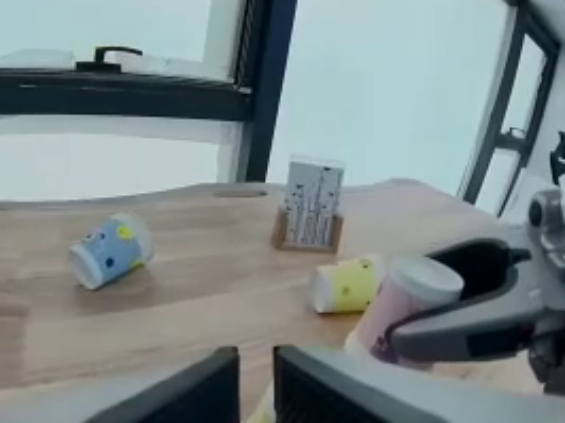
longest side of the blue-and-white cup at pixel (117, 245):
9.7 cm
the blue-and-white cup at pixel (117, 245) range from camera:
34.6 cm
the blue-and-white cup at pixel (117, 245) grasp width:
6.3 cm
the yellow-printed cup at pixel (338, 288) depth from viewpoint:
34.1 cm
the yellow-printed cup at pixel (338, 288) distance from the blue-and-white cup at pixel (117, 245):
25.3 cm
